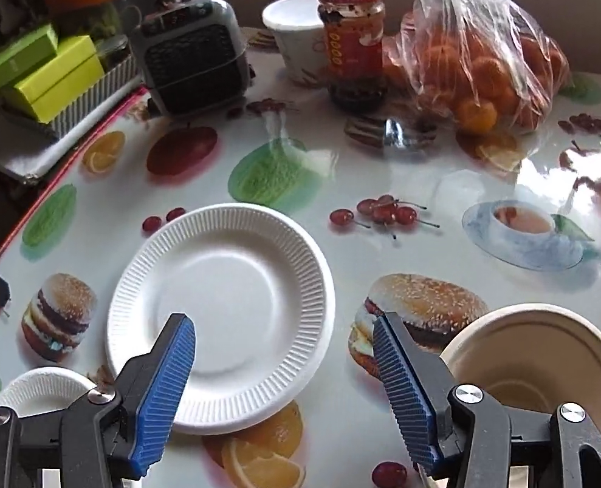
The camera is separated from pixel (x=584, y=267) by nine inches.
The camera's distance to pixel (x=367, y=385) comes out to nine inches.
The image puts pixel (x=504, y=340) at a depth of seven inches.
Relative to the camera, pixel (x=53, y=388) sits at a depth of nine inches.
For pixel (x=282, y=446) versus pixel (x=51, y=14), closer to the camera is pixel (x=282, y=446).
